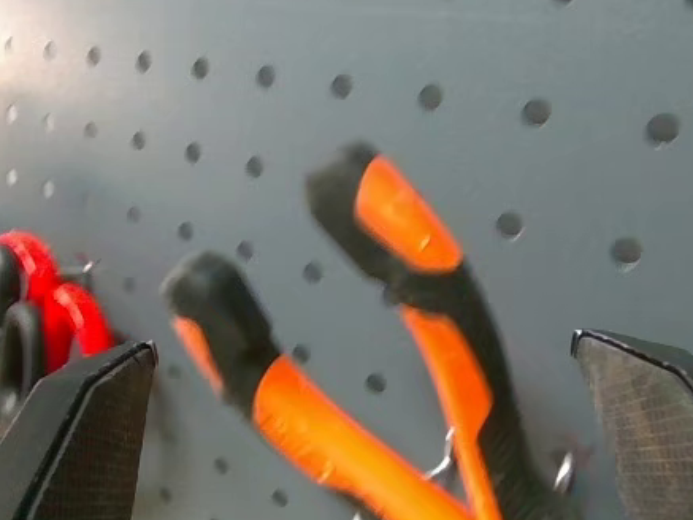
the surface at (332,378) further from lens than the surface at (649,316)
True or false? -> true
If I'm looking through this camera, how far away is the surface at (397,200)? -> approx. 10.4 centimetres
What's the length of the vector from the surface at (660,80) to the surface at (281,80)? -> approx. 9.5 centimetres
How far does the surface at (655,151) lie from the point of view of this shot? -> approx. 13.3 centimetres
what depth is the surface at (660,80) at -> approx. 13.1 centimetres
